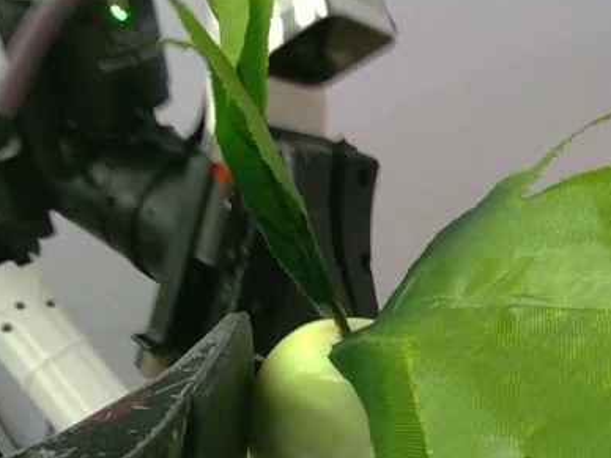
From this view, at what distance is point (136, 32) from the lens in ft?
0.880

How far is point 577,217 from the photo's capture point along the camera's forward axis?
0.091 meters

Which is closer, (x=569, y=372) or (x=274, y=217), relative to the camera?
(x=569, y=372)

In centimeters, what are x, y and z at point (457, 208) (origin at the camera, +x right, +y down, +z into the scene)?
(18.8, -2.5, 82.5)

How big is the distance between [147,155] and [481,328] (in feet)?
0.706

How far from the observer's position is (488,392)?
0.078 meters

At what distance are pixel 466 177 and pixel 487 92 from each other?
0.341 ft

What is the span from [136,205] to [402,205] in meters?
0.575

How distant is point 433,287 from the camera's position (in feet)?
0.331

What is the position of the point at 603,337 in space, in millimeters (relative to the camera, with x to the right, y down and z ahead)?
(35, 13, 76)

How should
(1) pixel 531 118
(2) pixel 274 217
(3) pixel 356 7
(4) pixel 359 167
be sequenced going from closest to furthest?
(2) pixel 274 217
(3) pixel 356 7
(4) pixel 359 167
(1) pixel 531 118

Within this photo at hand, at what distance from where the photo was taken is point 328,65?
247 millimetres

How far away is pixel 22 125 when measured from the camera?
0.297 metres

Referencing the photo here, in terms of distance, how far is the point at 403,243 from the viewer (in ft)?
2.735

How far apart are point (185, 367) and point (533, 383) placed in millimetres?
60

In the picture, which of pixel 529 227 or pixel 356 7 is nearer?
pixel 529 227

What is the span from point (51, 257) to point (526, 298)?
772 mm

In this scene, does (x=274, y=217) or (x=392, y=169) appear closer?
(x=274, y=217)

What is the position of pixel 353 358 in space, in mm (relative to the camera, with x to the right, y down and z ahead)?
(7, 19, 101)

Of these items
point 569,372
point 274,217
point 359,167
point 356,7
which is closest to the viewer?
point 569,372

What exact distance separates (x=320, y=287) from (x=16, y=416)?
83.8 cm

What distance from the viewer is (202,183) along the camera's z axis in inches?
9.14

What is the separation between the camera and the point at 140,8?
0.268m
